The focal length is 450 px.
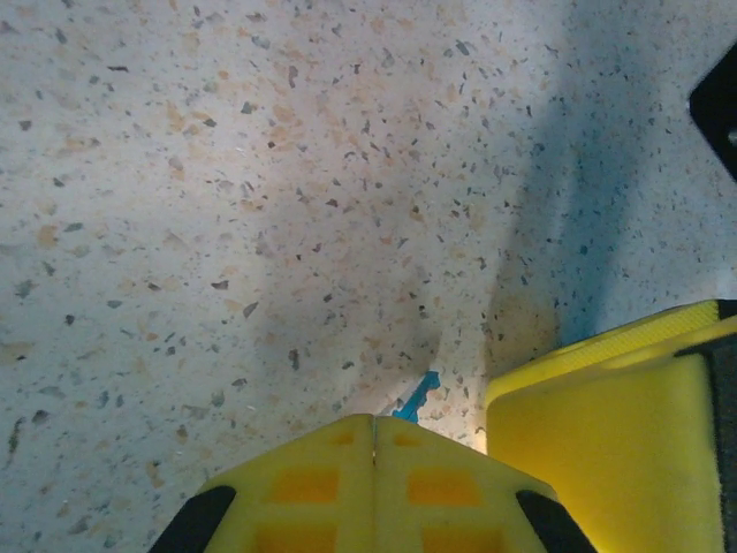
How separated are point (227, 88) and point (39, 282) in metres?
0.051

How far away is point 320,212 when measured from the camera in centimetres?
10.1

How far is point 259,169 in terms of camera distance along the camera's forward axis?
0.310ft

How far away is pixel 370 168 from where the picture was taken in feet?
0.355

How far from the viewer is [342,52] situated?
106 millimetres

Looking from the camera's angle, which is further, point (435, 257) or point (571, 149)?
point (571, 149)

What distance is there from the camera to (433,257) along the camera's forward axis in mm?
116

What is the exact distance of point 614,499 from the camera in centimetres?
6.6

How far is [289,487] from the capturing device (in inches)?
2.80

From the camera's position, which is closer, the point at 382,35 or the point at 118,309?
the point at 118,309

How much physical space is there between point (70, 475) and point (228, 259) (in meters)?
0.046

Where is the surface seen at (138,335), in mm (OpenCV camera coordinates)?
(-42, 11, 81)

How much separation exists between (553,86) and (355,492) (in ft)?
0.454

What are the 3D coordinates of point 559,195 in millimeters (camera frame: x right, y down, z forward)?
(61, -26, 143)

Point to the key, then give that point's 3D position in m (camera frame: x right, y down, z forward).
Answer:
(417, 398), at (0.012, 0.030, 0.110)

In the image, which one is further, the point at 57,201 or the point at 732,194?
the point at 732,194

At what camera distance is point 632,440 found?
64 millimetres

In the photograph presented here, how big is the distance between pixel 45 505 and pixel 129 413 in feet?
0.059
